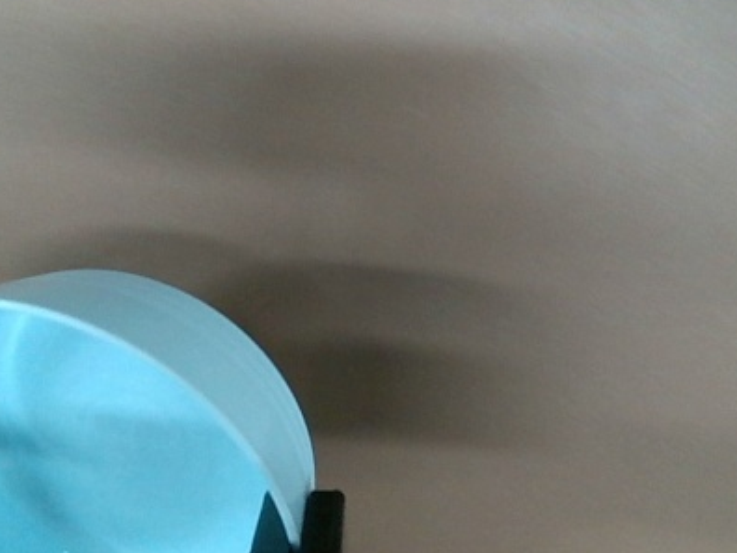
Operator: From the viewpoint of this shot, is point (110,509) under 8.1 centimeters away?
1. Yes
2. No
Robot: 2
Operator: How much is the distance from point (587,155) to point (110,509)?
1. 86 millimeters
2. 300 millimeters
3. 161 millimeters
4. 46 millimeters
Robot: 3
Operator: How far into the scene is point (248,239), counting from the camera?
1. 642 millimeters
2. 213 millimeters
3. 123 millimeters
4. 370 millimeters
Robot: 2
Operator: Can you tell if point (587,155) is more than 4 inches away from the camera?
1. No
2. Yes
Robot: 2
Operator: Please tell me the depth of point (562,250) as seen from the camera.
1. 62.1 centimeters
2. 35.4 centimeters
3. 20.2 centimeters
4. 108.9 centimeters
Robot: 3
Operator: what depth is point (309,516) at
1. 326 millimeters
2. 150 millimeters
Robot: 2
